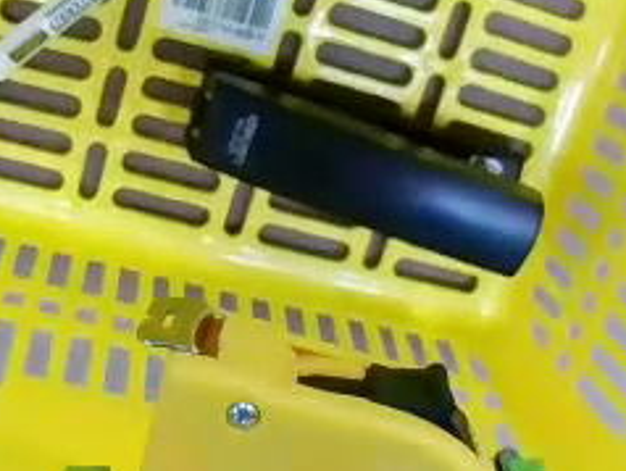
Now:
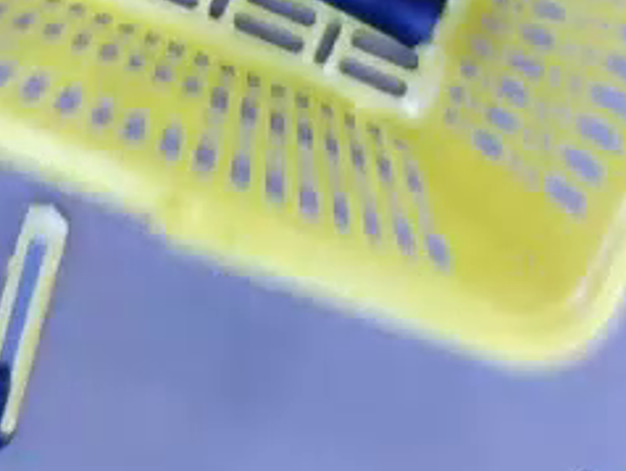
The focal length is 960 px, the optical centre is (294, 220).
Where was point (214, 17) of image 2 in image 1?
[230, 232]
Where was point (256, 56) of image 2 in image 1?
[288, 276]
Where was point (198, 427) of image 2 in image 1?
out of view
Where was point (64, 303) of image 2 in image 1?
out of view
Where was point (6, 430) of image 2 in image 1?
out of view
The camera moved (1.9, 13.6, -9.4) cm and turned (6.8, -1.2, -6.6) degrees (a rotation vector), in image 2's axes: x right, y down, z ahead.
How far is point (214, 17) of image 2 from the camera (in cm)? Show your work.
Match in image 1: (230, 232)
Lens distortion: small
Without the rotation = (230, 232) rotated by (-6.8, 1.2, 6.6) degrees = (242, 340)
Disparity in y = 340 − 17 = 323 px
Pixels from centre = 340 − 220 = 120 px
Depth = (focal length × move down − pixels from centre × move ahead) / disparity = (960 × 13.6 − 120 × (-9.4)) / 323 = (13056 − (-1128)) / 323 = 14184 / 323 = 43.9 cm
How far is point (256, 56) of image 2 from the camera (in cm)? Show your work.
Match in image 1: (288, 276)
Lens distortion: small
Without the rotation = (288, 276) rotated by (-6.8, 1.2, 6.6) degrees = (295, 392)
Disparity in y = 392 − 56 = 336 px
Pixels from centre = 392 − 220 = 172 px
Depth = (focal length × move down − pixels from centre × move ahead) / disparity = (960 × 13.6 − 172 × (-9.4)) / 336 = (13056 − (-1616.8)) / 336 = 14672.8 / 336 = 43.7 cm
